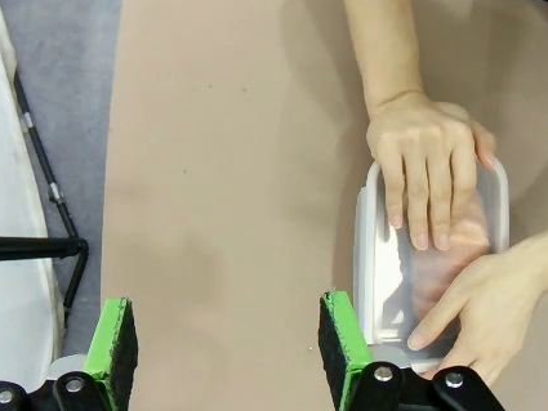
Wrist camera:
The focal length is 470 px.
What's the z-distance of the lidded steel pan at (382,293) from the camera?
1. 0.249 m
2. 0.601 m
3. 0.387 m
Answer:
3. 0.387 m
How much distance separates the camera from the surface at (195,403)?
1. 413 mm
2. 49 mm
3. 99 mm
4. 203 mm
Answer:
1. 413 mm
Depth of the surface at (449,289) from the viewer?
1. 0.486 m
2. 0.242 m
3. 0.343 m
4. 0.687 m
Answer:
3. 0.343 m
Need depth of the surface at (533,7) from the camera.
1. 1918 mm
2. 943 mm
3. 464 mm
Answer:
3. 464 mm
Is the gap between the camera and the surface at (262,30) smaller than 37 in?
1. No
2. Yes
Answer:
2. Yes
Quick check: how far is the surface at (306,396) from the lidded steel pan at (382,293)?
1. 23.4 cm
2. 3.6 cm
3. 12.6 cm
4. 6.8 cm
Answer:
3. 12.6 cm
